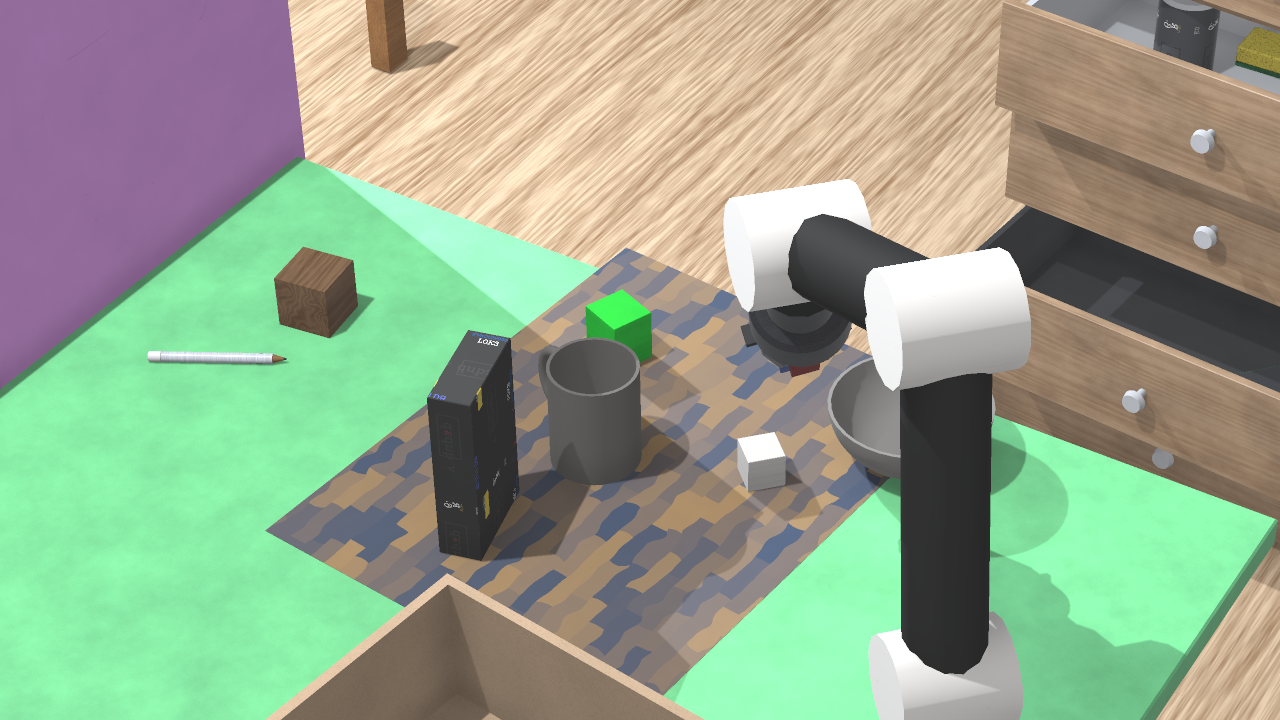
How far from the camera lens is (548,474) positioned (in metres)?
2.367

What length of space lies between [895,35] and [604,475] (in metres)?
2.135

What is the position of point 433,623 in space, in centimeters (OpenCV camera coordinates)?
(-15.7, 20.1, 209.2)

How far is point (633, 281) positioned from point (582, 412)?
0.991 feet

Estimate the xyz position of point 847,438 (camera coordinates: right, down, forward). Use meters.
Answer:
(0.175, 0.066, 2.317)

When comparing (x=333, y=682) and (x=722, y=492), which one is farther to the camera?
(x=722, y=492)

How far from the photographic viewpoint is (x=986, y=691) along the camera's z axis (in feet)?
6.151

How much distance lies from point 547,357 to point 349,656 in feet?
1.427

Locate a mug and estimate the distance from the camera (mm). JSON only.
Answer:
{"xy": [592, 409], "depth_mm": 2302}

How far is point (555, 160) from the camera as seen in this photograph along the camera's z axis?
4090 mm

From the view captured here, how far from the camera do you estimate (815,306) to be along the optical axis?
76.34 inches

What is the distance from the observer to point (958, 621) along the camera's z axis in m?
1.849

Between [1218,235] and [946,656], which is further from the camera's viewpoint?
[1218,235]

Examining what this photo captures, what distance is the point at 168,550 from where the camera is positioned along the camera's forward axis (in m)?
2.300

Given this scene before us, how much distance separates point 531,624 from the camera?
205.2 cm

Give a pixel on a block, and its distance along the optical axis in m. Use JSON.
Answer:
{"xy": [621, 322], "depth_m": 2.449}

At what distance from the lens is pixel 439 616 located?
2.095 meters

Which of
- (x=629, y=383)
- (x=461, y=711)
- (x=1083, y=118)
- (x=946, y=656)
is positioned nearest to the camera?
(x=946, y=656)

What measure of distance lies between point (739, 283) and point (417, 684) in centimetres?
43.7
